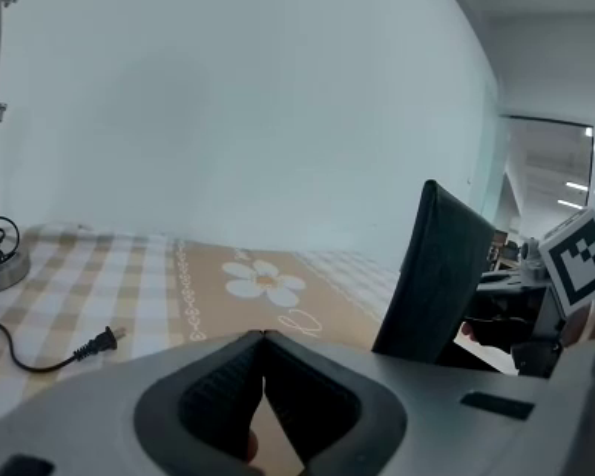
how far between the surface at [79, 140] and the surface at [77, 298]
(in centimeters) 32.6 centimeters.
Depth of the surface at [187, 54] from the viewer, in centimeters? 35.4 centimeters.
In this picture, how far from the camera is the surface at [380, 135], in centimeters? 75.2 centimeters.
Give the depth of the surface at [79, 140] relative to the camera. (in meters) 0.294 meters.
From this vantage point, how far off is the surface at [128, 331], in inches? 8.3 inches.
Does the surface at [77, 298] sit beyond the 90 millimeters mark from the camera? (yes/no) Yes.
